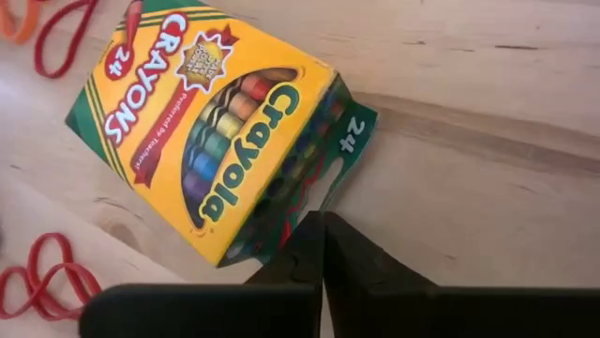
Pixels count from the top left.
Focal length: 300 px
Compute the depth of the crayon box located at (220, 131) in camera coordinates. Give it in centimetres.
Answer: The depth is 9.7cm.
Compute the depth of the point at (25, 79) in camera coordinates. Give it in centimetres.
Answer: The depth is 18.6cm.
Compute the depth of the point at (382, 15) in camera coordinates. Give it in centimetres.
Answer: The depth is 11.3cm.
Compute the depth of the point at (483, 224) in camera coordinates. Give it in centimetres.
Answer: The depth is 9.4cm.
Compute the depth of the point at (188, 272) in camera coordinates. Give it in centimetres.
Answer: The depth is 13.0cm.
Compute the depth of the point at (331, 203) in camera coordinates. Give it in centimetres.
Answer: The depth is 11.1cm.
